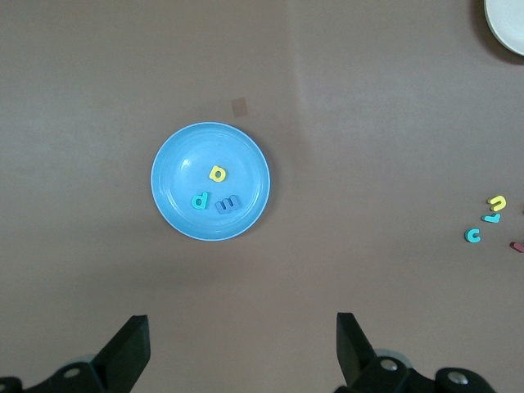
Tell me the sideways offset of the blue plate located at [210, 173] relative to the end effector. In cm, please. Digits only. Use signs: + is right.
-8.4
How far does the hand need to go straight ahead to be even with the blue plate (cm)? Digits only.
38.8
